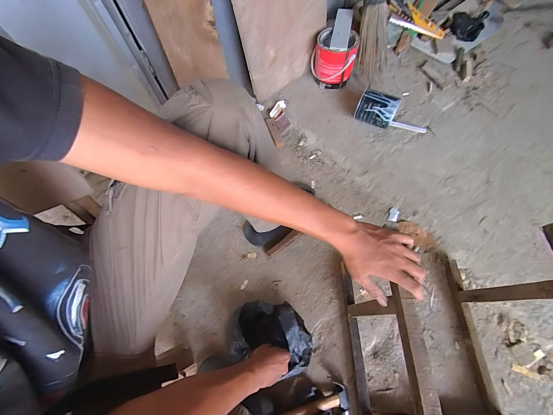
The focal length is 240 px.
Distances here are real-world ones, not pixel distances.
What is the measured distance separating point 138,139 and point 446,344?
810 millimetres

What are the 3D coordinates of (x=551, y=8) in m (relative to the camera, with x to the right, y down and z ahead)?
(1.310, -0.945, 1.142)

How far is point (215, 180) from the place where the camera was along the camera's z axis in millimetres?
269

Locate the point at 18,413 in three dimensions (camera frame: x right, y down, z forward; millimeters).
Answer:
(-203, 163, 189)

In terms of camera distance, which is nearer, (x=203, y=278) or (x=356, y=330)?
(x=356, y=330)

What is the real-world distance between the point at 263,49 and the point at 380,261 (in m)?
0.802

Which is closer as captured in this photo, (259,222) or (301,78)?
(259,222)

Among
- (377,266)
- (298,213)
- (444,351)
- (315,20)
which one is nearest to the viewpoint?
(298,213)

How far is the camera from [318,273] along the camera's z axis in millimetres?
718

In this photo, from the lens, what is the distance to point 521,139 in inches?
33.26

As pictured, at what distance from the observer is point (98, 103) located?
20.0 centimetres

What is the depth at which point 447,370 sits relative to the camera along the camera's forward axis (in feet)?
1.966

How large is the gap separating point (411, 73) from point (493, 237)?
71.7 centimetres

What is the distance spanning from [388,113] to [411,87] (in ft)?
0.949

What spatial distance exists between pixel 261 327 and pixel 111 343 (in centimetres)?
37.0

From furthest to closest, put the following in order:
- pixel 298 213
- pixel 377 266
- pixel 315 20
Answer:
pixel 315 20, pixel 377 266, pixel 298 213

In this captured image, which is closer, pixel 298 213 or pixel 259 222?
pixel 298 213

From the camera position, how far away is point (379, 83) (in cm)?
96.8

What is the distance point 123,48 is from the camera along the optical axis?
67.6 centimetres

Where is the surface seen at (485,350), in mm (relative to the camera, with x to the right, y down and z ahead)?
(533, 366, 612)

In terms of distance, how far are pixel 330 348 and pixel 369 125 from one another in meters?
0.748

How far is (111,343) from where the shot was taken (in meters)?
0.323

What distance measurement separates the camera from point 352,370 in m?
0.601
